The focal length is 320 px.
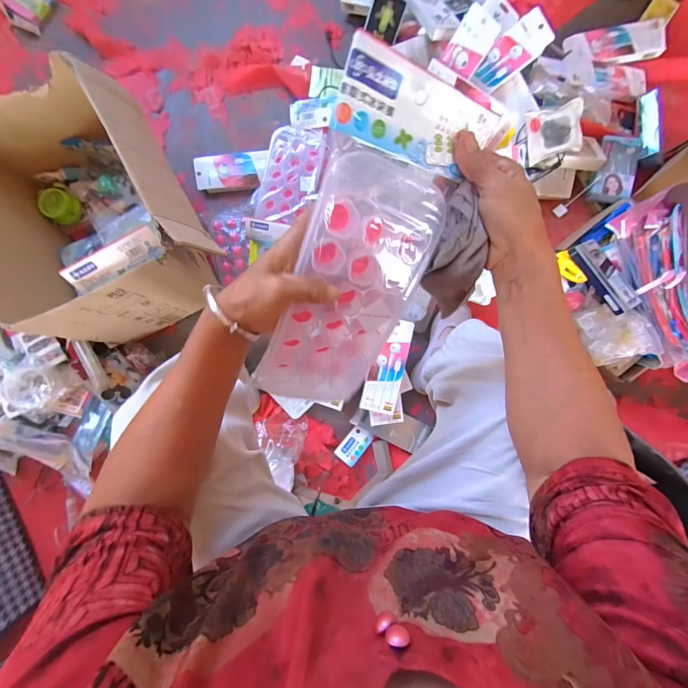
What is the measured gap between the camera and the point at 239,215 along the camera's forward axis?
28.99 inches

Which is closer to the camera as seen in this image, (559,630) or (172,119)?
(559,630)

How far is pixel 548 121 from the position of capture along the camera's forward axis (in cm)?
65.1

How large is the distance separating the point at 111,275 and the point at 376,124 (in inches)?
18.76

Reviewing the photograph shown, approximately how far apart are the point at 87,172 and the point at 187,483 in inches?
29.56

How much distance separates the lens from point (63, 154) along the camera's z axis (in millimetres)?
645

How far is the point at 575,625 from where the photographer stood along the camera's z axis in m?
0.165

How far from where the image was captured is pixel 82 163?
0.662 m

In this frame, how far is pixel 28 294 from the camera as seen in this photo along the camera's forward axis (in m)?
0.552

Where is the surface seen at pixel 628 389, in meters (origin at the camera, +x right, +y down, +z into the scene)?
(0.697, 0.112, 0.776)

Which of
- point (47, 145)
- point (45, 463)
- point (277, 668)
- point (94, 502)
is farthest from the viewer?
point (45, 463)

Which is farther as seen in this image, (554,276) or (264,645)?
(554,276)

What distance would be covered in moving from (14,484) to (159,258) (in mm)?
708

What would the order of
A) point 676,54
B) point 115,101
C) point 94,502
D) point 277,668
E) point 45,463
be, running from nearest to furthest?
point 277,668
point 94,502
point 115,101
point 45,463
point 676,54

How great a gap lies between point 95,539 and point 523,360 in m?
0.361

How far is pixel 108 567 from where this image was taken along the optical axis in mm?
197

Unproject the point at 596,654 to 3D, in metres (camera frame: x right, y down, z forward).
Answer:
(0.122, 0.149, 0.152)

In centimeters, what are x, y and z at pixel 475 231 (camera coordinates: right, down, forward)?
(11.3, -9.7, 27.2)

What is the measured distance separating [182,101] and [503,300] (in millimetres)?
904

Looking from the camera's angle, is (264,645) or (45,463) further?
(45,463)

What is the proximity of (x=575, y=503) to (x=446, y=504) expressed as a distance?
5.66 inches

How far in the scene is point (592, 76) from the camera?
0.744 meters

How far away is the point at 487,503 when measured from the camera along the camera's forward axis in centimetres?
33.5
